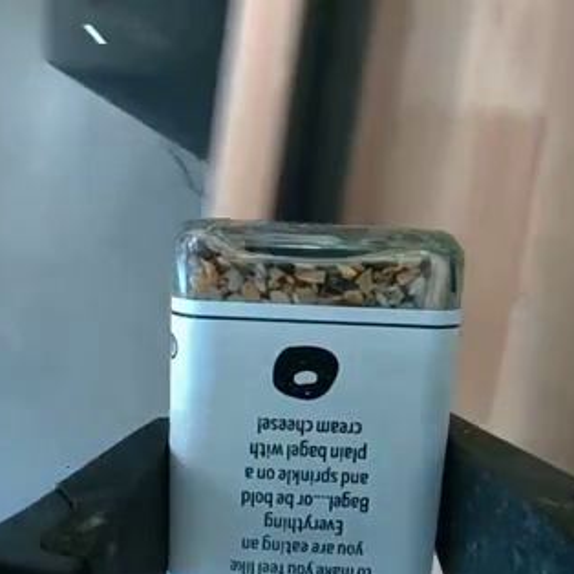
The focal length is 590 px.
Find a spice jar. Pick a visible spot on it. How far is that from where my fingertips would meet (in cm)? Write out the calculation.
Where the fingertips would meet: pixel (304, 437), depth: about 11.0 cm
Spice jar: pixel (313, 368), depth: about 8.1 cm
Forward = object depth - fingertip depth = 8.1 - 11.0 = -2.9 cm
Right of the fingertips: about -0.1 cm
Down from the fingertips: about -1.4 cm
Straight-line distance = sqrt(forward^2 + right^2 + down^2) = sqrt((-2.9)^2 + (-0.1)^2 + (-1.4)^2) = 3.2 cm
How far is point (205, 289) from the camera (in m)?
0.081
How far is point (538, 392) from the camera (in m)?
0.145
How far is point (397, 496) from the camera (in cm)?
8.2
